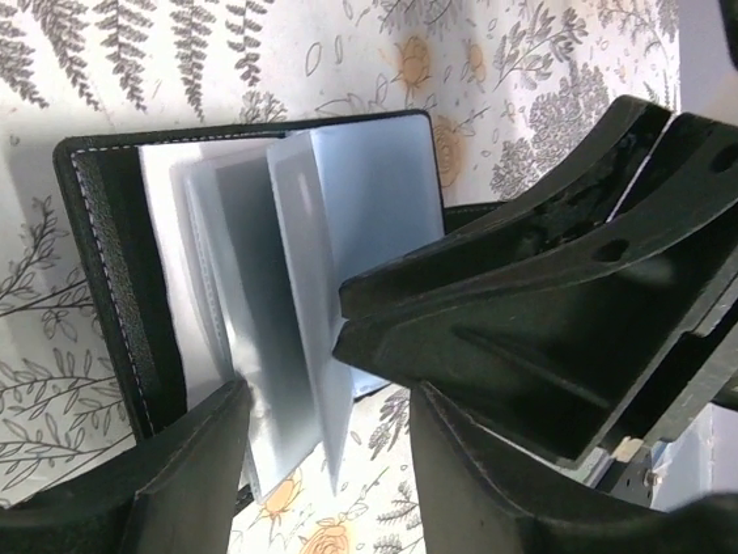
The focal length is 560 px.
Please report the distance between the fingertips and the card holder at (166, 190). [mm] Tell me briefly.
The Euclidean distance from the gripper fingertips to the card holder at (166, 190) is 64mm.
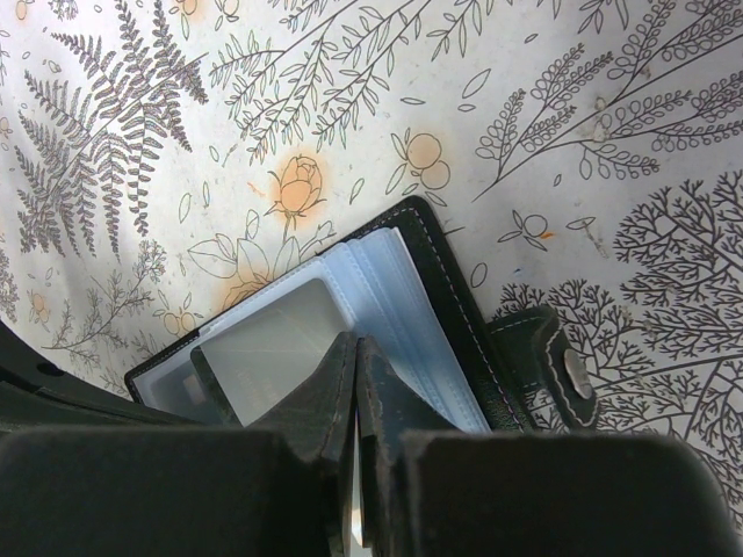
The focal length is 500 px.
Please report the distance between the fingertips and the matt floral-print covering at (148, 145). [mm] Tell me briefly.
The Euclidean distance from the gripper fingertips to the matt floral-print covering at (148, 145) is 120mm.
